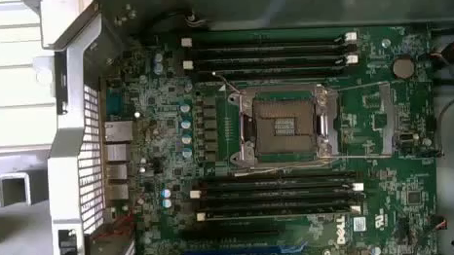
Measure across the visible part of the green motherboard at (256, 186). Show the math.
Real size: about 28.8 cm
Edge pixels: (128, 189), (434, 183)
Apparent size = sqrt((434 - 128)^2 + (189 - 183)^2) = 306 px
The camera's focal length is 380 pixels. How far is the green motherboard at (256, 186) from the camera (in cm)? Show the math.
Depth = focal length * real size / apparent size = 380 * 28.8 / 306 = 35.8 cm
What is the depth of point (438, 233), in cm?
37.5
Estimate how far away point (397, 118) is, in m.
0.36
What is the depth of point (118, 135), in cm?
32.8
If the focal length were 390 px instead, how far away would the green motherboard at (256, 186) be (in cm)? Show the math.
Depth = focal length * real size / apparent size = 390 * 28.8 / 306 = 36.7 cm
